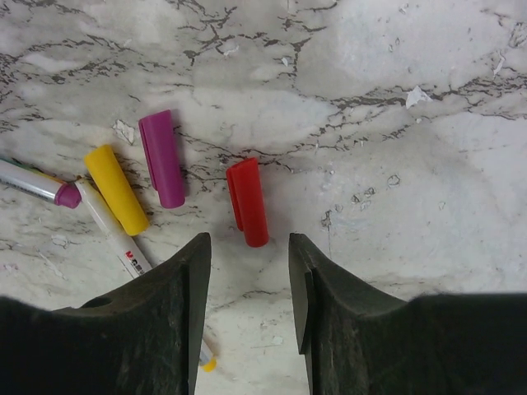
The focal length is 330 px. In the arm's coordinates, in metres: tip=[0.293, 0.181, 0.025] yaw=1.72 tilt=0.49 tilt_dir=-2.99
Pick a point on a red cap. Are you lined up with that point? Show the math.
Red cap: pixel (242, 174)
Spot straight below the gripper: (250, 237)
Offset right in the image ≈ -0.002 m
Offset up in the image ≈ 0.032 m
Image right, in the arm's axes = (cos(yaw), sin(yaw)) = (cos(1.72), sin(1.72)) = (-0.149, 0.989)
Image up, in the arm's axes = (-sin(yaw), cos(yaw)) = (-0.989, -0.149)
Move = offset right × image right + offset up × image up = -0.002 × (-0.149, 0.989) + 0.032 × (-0.989, -0.149) = (-0.031, -0.007) m
Target = tip + move = (0.293, 0.181) + (-0.031, -0.007) = (0.262, 0.174) m
Length of the move = √((-0.031)² + (-0.007)²) = 0.032 m
Lined up (within 0.02 m)? 0.032 ≥ 0.02, so no
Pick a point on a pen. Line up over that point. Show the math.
Pen: pixel (26, 178)
Spot straight below the gripper: (250, 237)
Offset right in the image ≈ -0.095 m
Offset up in the image ≈ 0.029 m
Image right, in the arm's axes = (cos(yaw), sin(yaw)) = (cos(1.72), sin(1.72)) = (-0.149, 0.989)
Image up, in the arm's axes = (-sin(yaw), cos(yaw)) = (-0.989, -0.149)
Move = offset right × image right + offset up × image up = -0.095 × (-0.149, 0.989) + 0.029 × (-0.989, -0.149) = (-0.015, -0.098) m
Target = tip + move = (0.293, 0.181) + (-0.015, -0.098) = (0.278, 0.083) m
Length of the move = √((-0.015)² + (-0.098)²) = 0.099 m
Already lined up (within 0.02 m)? 0.099 ≥ 0.02, so no
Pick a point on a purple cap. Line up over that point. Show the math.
Purple cap: pixel (158, 137)
Spot straight below the gripper: (250, 237)
Offset right in the image ≈ -0.035 m
Offset up in the image ≈ 0.048 m
Image right, in the arm's axes = (cos(yaw), sin(yaw)) = (cos(1.72), sin(1.72)) = (-0.149, 0.989)
Image up, in the arm's axes = (-sin(yaw), cos(yaw)) = (-0.989, -0.149)
Move = offset right × image right + offset up × image up = -0.035 × (-0.149, 0.989) + 0.048 × (-0.989, -0.149) = (-0.042, -0.042) m
Target = tip + move = (0.293, 0.181) + (-0.042, -0.042) = (0.251, 0.139) m
Length of the move = √((-0.042)² + (-0.042)²) = 0.059 m
Already lined up (within 0.02 m)? 0.059 ≥ 0.02, so no
